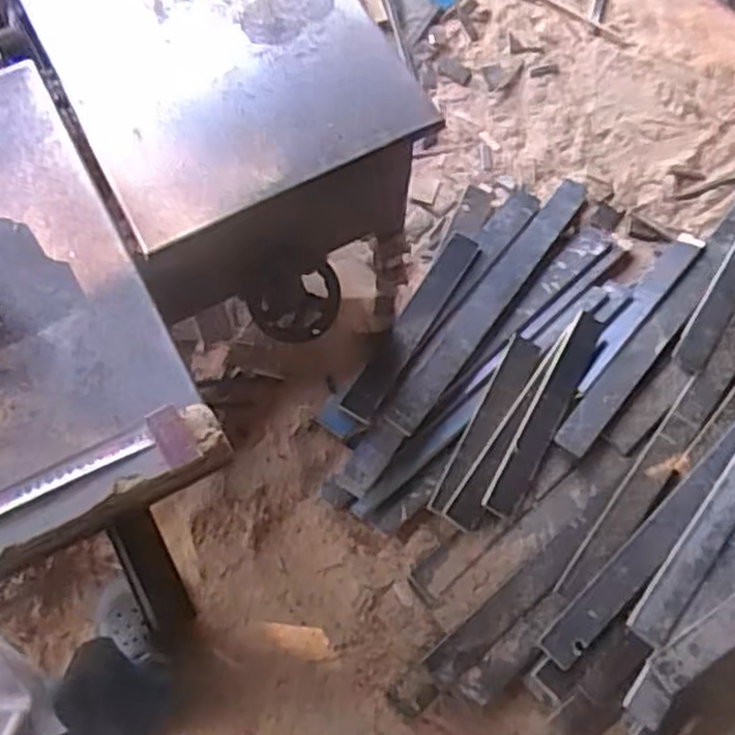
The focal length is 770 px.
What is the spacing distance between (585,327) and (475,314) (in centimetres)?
23.7

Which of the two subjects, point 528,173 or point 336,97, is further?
point 528,173

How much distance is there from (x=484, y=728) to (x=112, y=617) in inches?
27.32

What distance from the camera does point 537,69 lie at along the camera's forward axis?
1.844 meters

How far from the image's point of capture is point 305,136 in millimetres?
901

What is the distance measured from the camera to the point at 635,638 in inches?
52.44

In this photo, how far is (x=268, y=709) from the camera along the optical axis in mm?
1397

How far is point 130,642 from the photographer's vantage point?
132.4cm

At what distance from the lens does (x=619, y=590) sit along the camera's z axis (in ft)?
4.527

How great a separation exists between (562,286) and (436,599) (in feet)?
2.298

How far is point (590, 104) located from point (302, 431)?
41.55 inches

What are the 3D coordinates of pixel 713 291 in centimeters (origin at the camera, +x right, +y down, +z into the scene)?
(73.7, -16.2, 164.7)

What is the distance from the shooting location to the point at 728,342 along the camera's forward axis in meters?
1.605

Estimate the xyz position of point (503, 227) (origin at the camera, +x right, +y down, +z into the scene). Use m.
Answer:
(0.297, -0.306, 1.687)

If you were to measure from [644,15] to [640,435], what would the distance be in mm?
1076

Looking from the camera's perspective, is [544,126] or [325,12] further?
[544,126]

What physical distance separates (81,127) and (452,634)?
3.412 feet

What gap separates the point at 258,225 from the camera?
3.304ft

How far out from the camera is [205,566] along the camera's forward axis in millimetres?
1419

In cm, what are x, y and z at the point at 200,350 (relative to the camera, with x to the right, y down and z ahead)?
(-29.5, -3.0, 136.2)

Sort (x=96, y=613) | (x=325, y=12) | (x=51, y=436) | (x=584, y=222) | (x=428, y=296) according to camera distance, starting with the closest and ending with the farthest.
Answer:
(x=51, y=436)
(x=325, y=12)
(x=96, y=613)
(x=428, y=296)
(x=584, y=222)

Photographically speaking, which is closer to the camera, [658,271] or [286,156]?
[286,156]

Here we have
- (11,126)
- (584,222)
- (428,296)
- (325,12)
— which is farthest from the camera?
(584,222)
